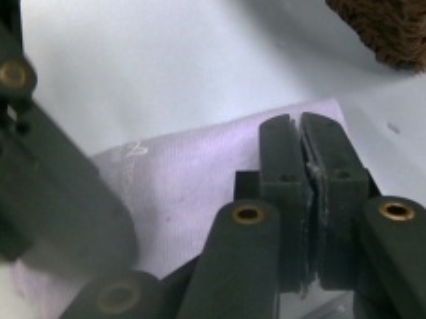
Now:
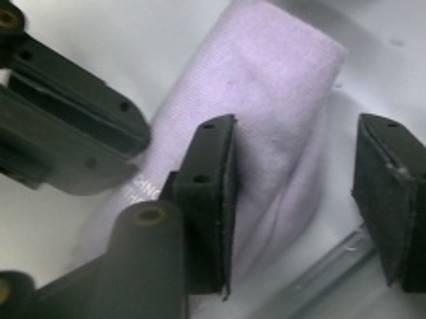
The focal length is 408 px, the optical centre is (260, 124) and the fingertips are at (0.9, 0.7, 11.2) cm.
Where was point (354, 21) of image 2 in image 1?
[357, 100]
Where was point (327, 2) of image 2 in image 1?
[336, 77]
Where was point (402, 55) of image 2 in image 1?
[397, 141]
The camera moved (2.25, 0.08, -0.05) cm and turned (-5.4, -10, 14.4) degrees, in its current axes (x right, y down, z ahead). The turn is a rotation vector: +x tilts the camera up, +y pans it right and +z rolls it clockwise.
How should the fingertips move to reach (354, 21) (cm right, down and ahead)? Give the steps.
In image 1: (357, 100)
Lens distortion: small
Corrected for the turn = (357, 100) rotated by (5.4, 10, -14.4) degrees = (423, 24)
Parallax in x = 423 - 354 = 69 px
Pixels from centre = 423 - 260 = 163 px
Depth = (focal length * move right - pixels from centre * move ahead) / parallax = (408 * 2.25 - 163 * (-0.05)) / 69 = (918 - (-8.15)) / 69 = 926.15 / 69 = 13.4 cm
Right of the camera = (x - centre x) * depth / focal length = (354 - 260) * 13.4 / 408 = 3.1 cm
Down from the camera = (y - centre y) * depth / focal length = (21 - 124) * 13.4 / 408 = -3.4 cm
Offset = (right, down, depth) - fingertips = (3.1, -3.4, 13.4) - (0.9, 0.7, 11.2) = (2.2, -4.1, 2.2) cm
Between the fingers? no
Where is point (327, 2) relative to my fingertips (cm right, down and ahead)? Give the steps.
In image 1: (336, 77)
Lens distortion: small
Corrected for the turn = (336, 77) rotated by (5.4, 10, -14.4) degrees = (394, 7)
Parallax in x = 394 - 327 = 67 px
Pixels from centre = 394 - 260 = 134 px
Depth = (focal length * move right - pixels from centre * move ahead) / parallax = (408 * 2.25 - 134 * (-0.05)) / 67 = (918 - (-6.7)) / 67 = 924.7 / 67 = 13.8 cm
Right of the camera = (x - centre x) * depth / focal length = (327 - 260) * 13.8 / 408 = 2.3 cm
Down from the camera = (y - centre y) * depth / focal length = (2 - 124) * 13.8 / 408 = -4.1 cm
Offset = (right, down, depth) - fingertips = (2.3, -4.1, 13.8) - (0.9, 0.7, 11.2) = (1.4, -4.8, 2.6) cm
Between the fingers? no
